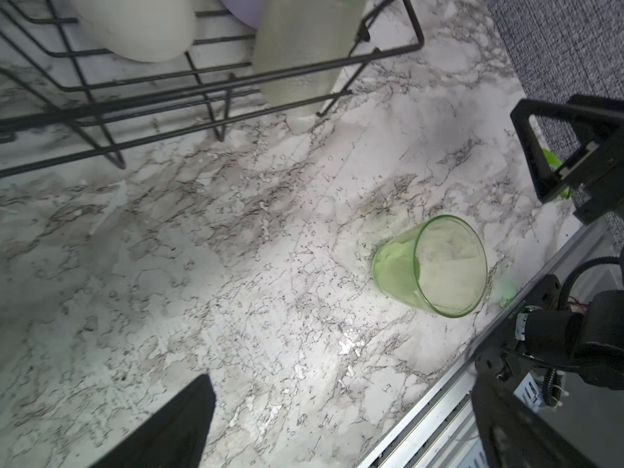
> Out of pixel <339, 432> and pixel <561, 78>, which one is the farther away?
Pixel <561, 78>.
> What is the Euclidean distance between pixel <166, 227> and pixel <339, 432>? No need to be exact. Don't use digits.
Nine inches.
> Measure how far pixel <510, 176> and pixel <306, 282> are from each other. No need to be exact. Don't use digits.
Fourteen inches.
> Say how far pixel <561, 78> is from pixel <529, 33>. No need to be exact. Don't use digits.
Four inches.
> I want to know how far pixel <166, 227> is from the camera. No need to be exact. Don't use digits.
Nine inches.
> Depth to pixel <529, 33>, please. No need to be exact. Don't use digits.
Seventeen inches.
